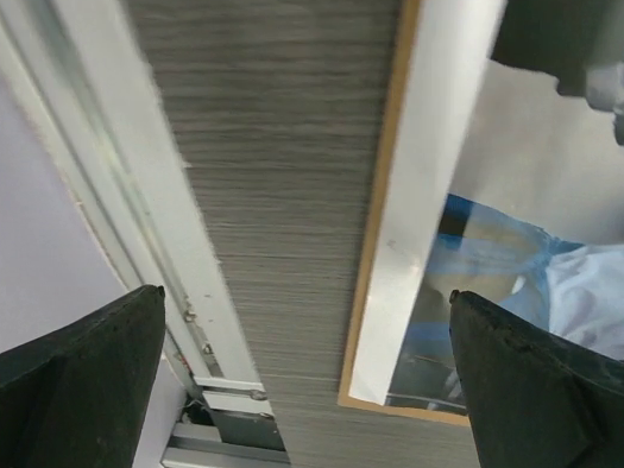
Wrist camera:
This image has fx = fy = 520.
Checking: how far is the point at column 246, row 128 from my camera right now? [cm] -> 14.1 centimetres
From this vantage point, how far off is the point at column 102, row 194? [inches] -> 7.8 inches
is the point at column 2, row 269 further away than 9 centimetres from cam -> yes
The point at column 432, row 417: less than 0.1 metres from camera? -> no
